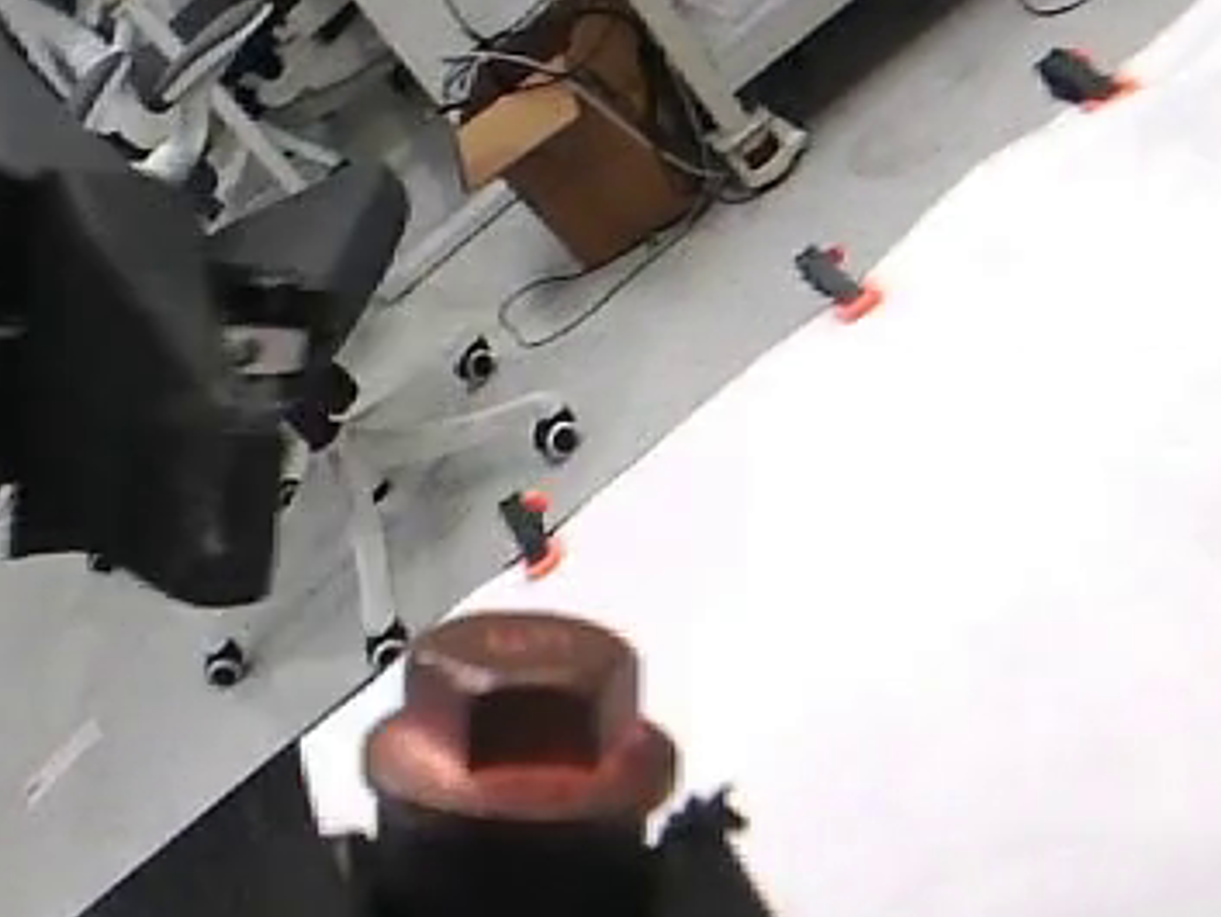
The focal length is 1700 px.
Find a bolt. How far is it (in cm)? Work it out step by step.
Location: (520, 721)
Endpoints: (518, 818), (530, 617)
Span in the image = √((530 - 518)² + (818 - 617)²) = 201 px
True span ≈ 1.3 cm
Distance = focal length × true span / span in the image = 1700 × 1.3 / 201 = 11.0 cm
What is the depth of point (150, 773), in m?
2.510
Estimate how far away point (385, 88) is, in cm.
379.9
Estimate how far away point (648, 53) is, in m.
2.670
